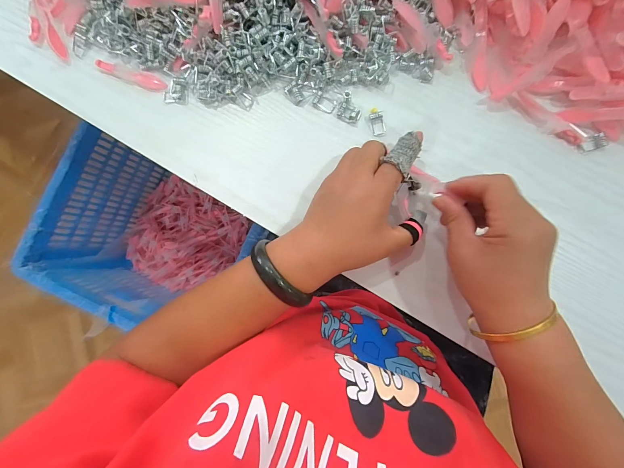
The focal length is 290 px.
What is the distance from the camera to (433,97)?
0.298 meters

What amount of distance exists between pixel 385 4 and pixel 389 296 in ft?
0.943

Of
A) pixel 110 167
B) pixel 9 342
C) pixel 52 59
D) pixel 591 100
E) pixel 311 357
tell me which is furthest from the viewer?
pixel 9 342

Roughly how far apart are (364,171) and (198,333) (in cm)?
19.3

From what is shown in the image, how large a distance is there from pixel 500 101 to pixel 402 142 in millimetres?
132

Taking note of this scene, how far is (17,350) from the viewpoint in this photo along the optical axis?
3.652 feet

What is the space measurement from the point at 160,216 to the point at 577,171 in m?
1.015

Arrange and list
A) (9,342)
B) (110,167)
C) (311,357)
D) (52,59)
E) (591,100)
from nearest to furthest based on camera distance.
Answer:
(311,357), (591,100), (52,59), (110,167), (9,342)

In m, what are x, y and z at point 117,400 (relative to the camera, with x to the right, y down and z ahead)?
(-0.131, 0.113, 0.196)

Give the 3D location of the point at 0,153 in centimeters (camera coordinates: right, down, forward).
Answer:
(-120.3, -31.2, 112.3)

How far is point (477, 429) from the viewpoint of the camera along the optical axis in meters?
0.228

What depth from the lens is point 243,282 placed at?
0.244 meters

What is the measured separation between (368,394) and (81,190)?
0.843 metres

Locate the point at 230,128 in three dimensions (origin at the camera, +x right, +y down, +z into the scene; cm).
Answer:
(-8.6, -11.2, 30.9)

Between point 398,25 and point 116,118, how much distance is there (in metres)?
0.310

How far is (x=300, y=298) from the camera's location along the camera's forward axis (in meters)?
0.256

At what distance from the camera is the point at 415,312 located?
287mm

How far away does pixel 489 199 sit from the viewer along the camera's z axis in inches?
8.28

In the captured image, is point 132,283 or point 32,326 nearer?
point 132,283

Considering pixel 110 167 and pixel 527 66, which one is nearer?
pixel 527 66

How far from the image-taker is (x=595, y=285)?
27.6cm

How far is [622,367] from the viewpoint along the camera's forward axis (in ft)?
0.909

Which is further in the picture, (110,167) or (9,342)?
(9,342)
